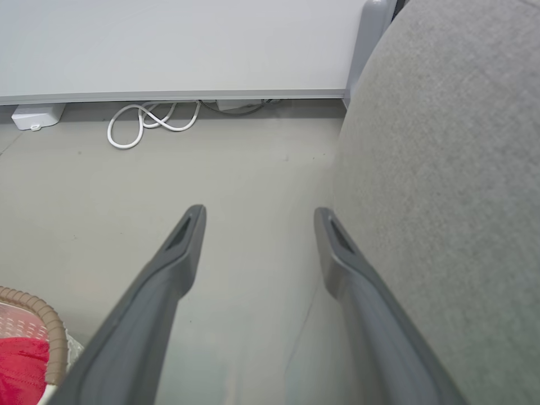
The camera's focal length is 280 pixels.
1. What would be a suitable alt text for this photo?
A robot gripper's two grey fingers reach over a pale floor, with a white cable, a basket and a grey fabric-covered object around them.
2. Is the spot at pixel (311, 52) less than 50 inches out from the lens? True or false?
True.
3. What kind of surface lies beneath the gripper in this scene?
It is a smooth, pale grey floor with a few faint lines or marks.
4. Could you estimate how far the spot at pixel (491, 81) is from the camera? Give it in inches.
4.4 inches.
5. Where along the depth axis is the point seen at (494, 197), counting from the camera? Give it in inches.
3.9 inches.
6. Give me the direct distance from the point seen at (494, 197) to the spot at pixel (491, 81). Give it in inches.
2.0 inches.
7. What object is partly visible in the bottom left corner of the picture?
It is a basket with a tan wrapped rim and something red inside.
